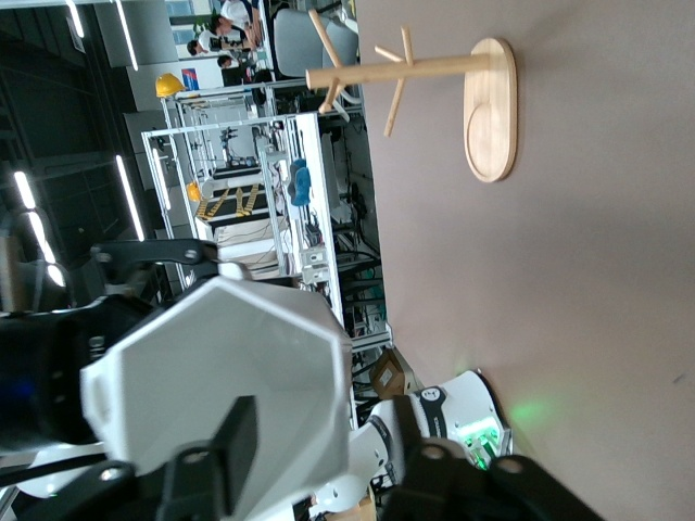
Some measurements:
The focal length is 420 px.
The vector from point [550, 102] to the cup seen at [223, 381] has a length of 57 centimetres.
The cup seen at [223, 381] appears at a camera distance of 18 centimetres.
Between point [613, 439] and point [667, 220], the object deeper in the scene is point [613, 439].
The distance between the lens and point [384, 191] is 135 centimetres.
Between point [550, 102] and point [622, 178], the nearer to the camera turns out to be point [622, 178].
Point [622, 178] and point [559, 344] are 28 centimetres apart.
